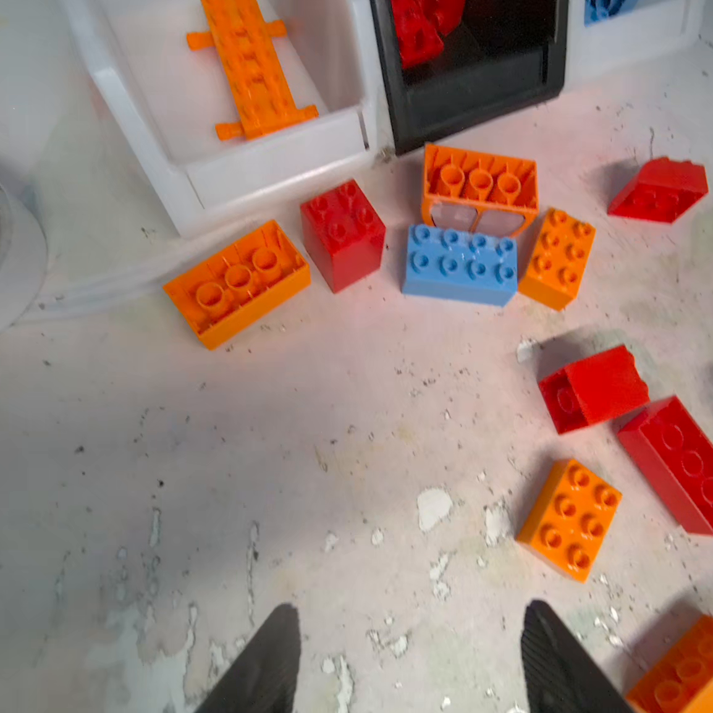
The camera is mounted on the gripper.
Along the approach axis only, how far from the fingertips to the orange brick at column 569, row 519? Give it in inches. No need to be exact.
4 inches
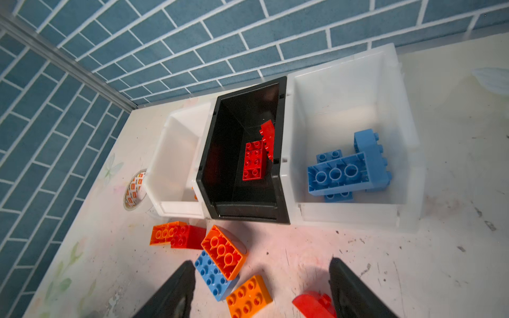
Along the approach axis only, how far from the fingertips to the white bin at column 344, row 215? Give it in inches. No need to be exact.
3 inches
